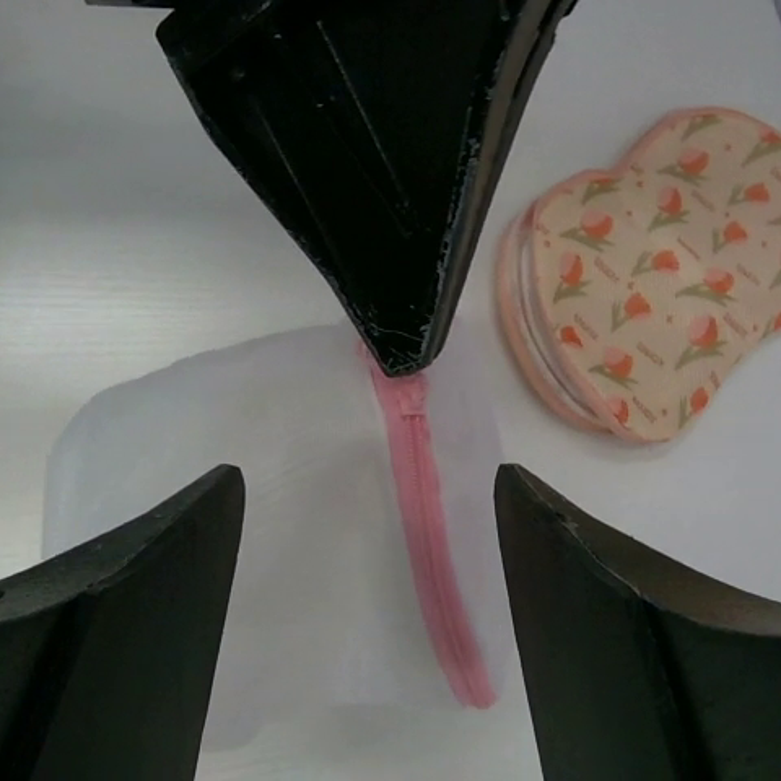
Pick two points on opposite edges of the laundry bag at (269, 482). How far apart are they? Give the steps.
True size: about 20.8 cm
Opposite edges: (248, 342), (305, 710)
Size in the image = sqrt((305 - 248)^2 + (710 - 342)^2) = 372 px
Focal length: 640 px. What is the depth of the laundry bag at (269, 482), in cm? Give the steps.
Depth = focal length * true size / size in the image = 640 * 20.8 / 372 = 35.8 cm
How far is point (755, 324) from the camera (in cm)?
46.8
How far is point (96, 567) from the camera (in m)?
0.087
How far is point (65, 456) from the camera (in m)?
0.337
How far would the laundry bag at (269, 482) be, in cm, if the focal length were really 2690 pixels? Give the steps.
Depth = focal length * true size / size in the image = 2690 * 20.8 / 372 = 150.4 cm
